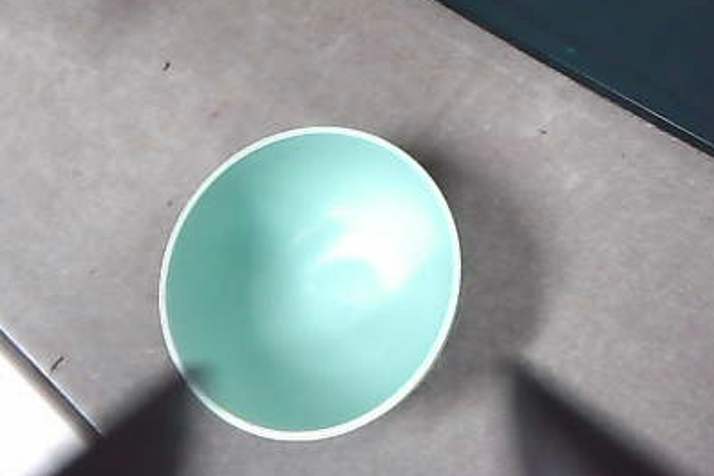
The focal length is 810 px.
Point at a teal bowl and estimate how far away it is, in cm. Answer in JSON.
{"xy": [310, 283], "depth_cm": 36.2}
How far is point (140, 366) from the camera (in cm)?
37.6
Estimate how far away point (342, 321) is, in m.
0.352
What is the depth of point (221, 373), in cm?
31.7
